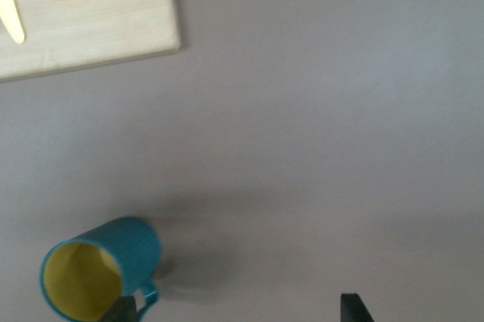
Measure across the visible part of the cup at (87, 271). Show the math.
Physical size: about 10.5 cm
Edge pixels: (41, 275), (155, 267)
Size in pixels = sqrt((155 - 41)^2 + (275 - 267)^2) = 114 px
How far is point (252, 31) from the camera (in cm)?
36.5
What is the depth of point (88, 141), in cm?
39.3
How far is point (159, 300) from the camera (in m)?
0.407
